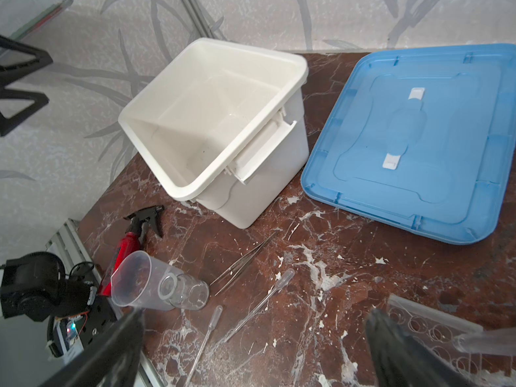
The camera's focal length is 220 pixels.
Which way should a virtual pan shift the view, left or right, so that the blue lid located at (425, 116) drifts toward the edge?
left
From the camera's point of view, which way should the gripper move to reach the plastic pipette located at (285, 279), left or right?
right
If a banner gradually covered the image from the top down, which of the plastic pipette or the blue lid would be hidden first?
the blue lid
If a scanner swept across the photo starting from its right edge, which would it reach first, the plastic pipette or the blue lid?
the blue lid
